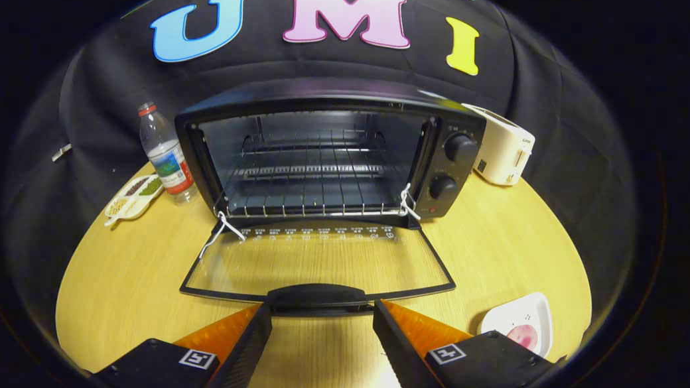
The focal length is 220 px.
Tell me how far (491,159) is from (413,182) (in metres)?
0.313

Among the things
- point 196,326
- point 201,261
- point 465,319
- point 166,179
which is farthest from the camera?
point 166,179

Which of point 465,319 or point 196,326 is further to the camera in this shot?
point 465,319

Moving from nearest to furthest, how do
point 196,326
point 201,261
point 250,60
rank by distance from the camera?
point 196,326, point 201,261, point 250,60

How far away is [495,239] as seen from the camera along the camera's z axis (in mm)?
296

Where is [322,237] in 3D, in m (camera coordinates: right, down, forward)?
(-0.029, 0.066, 0.280)

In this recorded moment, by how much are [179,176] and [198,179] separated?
0.115m

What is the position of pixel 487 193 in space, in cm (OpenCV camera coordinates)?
(31.5, -1.2, 40.7)

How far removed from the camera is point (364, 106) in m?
0.184

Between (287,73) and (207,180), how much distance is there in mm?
460

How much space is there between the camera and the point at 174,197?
298 millimetres

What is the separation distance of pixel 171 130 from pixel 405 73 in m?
0.634

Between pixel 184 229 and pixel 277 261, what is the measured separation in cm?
17.4

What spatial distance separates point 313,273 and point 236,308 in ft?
0.336

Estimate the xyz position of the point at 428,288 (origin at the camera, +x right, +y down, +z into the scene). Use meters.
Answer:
(0.104, 0.125, 0.224)

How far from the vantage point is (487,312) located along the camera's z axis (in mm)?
173

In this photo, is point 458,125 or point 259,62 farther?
point 259,62

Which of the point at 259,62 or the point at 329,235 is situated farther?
the point at 259,62

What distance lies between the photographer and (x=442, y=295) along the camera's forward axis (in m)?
0.217

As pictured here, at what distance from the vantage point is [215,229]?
0.240 meters

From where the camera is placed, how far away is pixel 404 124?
0.888 ft

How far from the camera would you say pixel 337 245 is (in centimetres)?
27.0

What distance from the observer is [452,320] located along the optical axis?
7.42 inches
